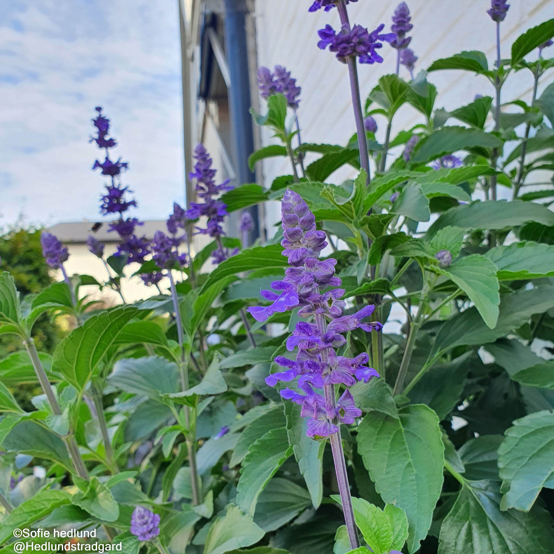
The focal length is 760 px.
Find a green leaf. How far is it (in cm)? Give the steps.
Location: (306, 452)
Edges: (290, 402), (318, 507)
Apparent size = sqrt((318 - 290)**2 + (507 - 402)**2) = 109 px
Physical size ~ 5.3 cm
Depth = focal length * physical size / apparent size = 760 * 5.3 / 109 = 37.0 cm
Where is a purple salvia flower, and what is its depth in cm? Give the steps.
Location: (354, 42)
Edges: (319, 40), (394, 39)
Apparent size = sqrt((394 - 319)**2 + (40 - 39)**2) = 75 px
Physical size ~ 4.3 cm
Depth = focal length * physical size / apparent size = 760 * 4.3 / 75 = 43.6 cm
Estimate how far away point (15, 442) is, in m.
0.467
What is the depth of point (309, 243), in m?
0.313
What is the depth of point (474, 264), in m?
0.378
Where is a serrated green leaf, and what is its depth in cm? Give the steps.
Location: (261, 467)
Edges: (240, 506), (283, 427)
Apparent size = sqrt((283 - 240)**2 + (506 - 427)**2) = 90 px
Physical size ~ 4.6 cm
Depth = focal length * physical size / apparent size = 760 * 4.6 / 90 = 38.8 cm
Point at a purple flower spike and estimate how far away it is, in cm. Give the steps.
Location: (53, 250)
Edges: (44, 231), (60, 266)
Apparent size = sqrt((60 - 44)**2 + (266 - 231)**2) = 38 px
Physical size ~ 3.0 cm
Depth = focal length * physical size / apparent size = 760 * 3.0 / 38 = 60.0 cm
